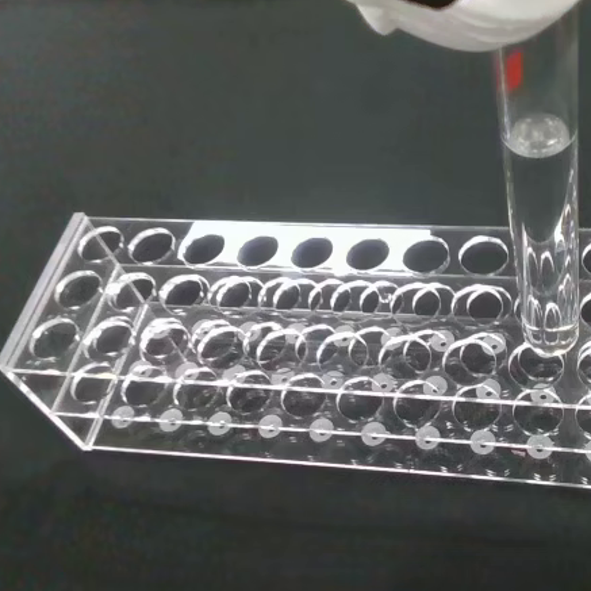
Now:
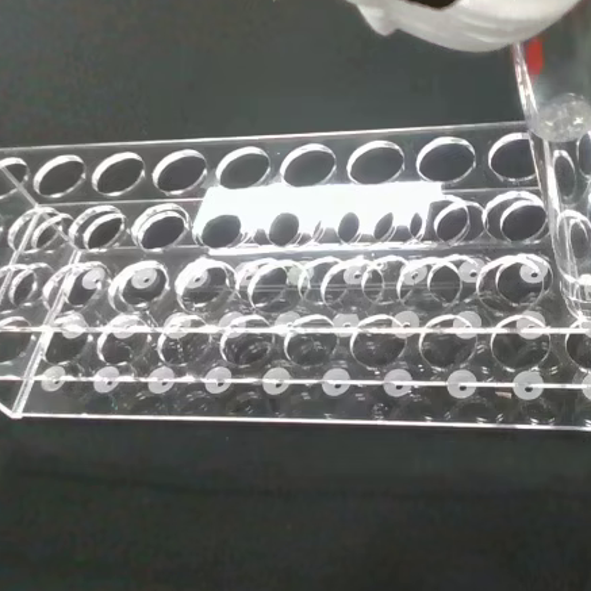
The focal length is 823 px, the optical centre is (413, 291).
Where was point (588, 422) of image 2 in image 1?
[584, 480]
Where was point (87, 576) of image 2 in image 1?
out of view
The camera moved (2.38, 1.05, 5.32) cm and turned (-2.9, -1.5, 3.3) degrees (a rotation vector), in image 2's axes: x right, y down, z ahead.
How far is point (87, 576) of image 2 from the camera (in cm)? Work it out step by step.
Same point in image 1: out of view, so can't triangulate
Estimated depth ≈ 29.2 cm
